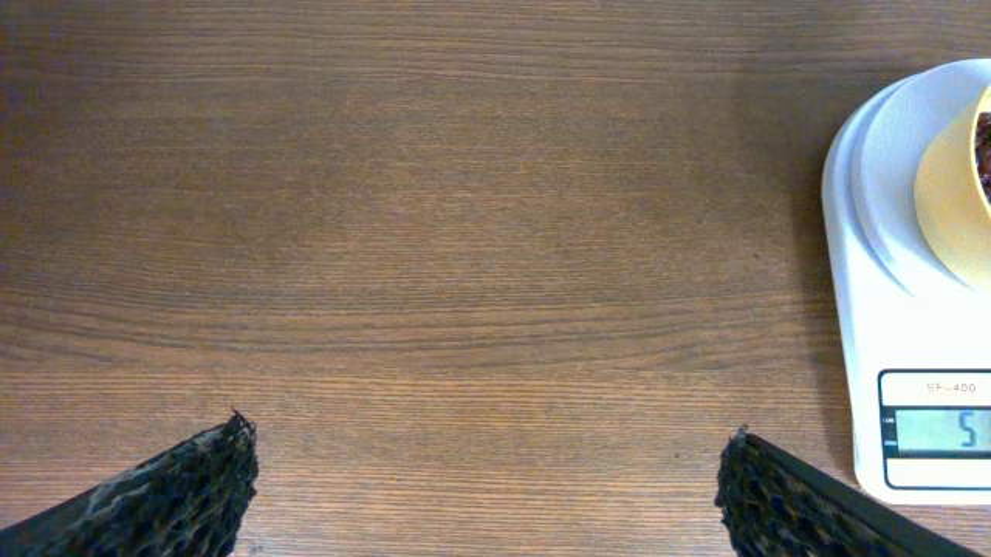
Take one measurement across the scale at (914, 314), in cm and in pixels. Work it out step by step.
Physical size: about 20.9 cm
Edge pixels: (906, 78), (906, 503)
Apparent size = 503 - 78 = 425 px
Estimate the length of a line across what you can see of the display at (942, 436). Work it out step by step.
Physical size: about 1.9 cm
Edge pixels: (942, 410), (943, 451)
Apparent size = sqrt((943 - 942)^2 + (451 - 410)^2) = 41 px
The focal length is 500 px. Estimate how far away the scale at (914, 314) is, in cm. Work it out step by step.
Depth = focal length * physical size / apparent size = 500 * 20.9 / 425 = 24.6 cm
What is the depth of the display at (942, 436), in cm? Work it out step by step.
Depth = focal length * physical size / apparent size = 500 * 1.9 / 41 = 23.2 cm
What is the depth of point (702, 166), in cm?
28.7
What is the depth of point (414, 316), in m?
0.270
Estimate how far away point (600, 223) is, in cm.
28.0
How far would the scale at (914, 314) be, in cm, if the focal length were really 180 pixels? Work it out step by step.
Depth = focal length * physical size / apparent size = 180 * 20.9 / 425 = 8.9 cm
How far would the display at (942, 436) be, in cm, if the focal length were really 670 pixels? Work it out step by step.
Depth = focal length * physical size / apparent size = 670 * 1.9 / 41 = 31.0 cm
